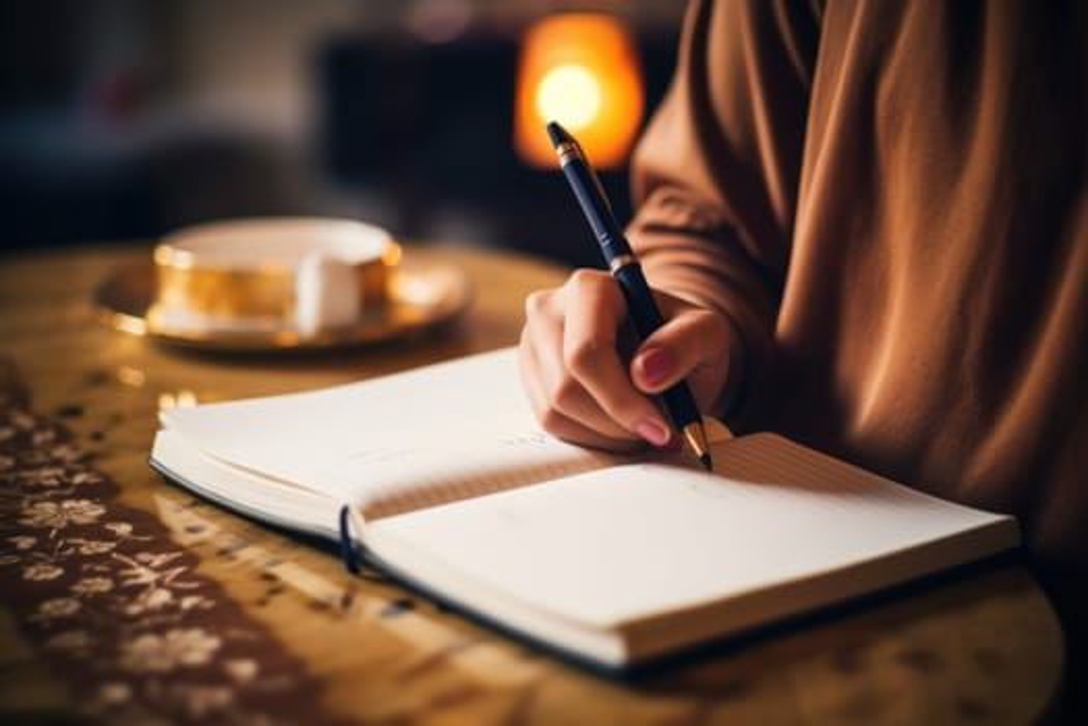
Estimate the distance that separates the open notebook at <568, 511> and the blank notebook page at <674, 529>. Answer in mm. 35 millimetres
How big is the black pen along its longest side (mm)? 138 millimetres
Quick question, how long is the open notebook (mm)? 265 millimetres
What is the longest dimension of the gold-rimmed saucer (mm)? 180 millimetres
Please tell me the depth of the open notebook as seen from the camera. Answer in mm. 564 millimetres
